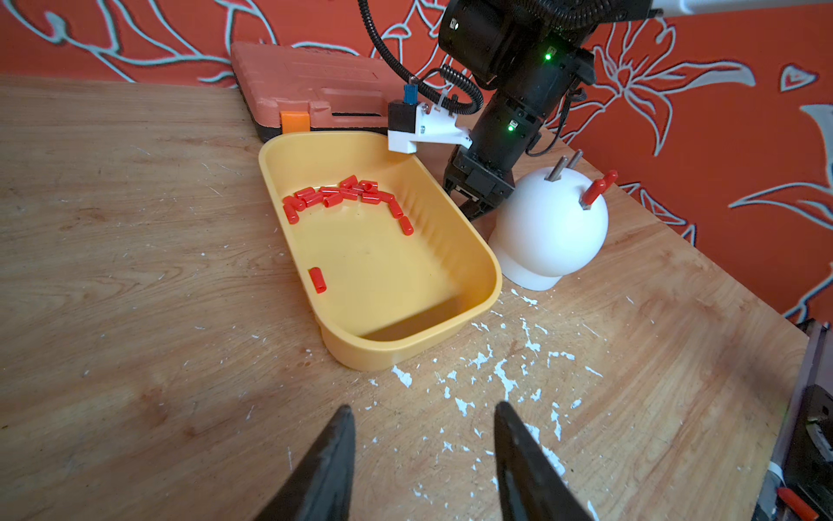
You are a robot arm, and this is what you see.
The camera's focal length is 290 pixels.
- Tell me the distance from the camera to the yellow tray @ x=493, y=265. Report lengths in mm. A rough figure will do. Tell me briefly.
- Approximately 266 millimeters.
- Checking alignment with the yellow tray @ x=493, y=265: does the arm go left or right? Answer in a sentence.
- The answer is right.
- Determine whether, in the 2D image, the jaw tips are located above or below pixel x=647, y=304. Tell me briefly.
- The jaw tips appear below pixel x=647, y=304 in the 2D image.
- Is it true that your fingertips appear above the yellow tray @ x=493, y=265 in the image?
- No.
